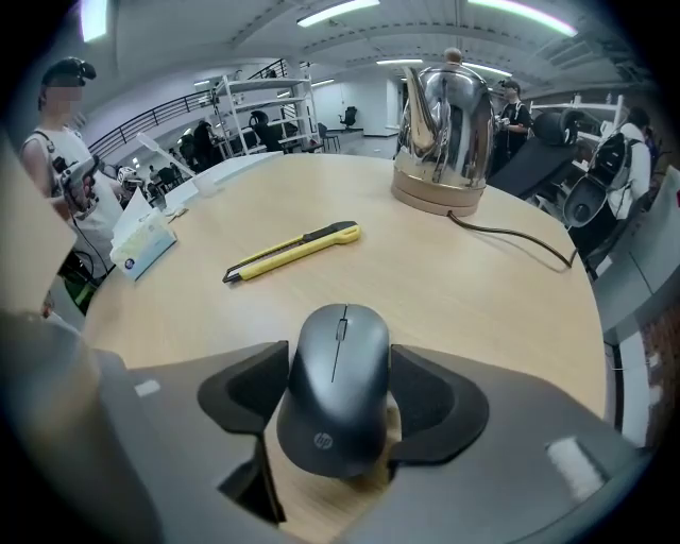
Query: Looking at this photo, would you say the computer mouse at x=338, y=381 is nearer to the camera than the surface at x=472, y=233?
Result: Yes
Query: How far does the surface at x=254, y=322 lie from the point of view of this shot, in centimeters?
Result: Approx. 13.3 centimeters
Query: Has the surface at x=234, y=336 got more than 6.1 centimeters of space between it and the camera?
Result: Yes
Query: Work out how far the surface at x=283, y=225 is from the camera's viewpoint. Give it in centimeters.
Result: Approx. 22.9 centimeters
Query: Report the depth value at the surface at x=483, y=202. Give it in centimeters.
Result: Approx. 23.2 centimeters
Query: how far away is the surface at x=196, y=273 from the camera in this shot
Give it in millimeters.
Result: Approx. 184 millimeters
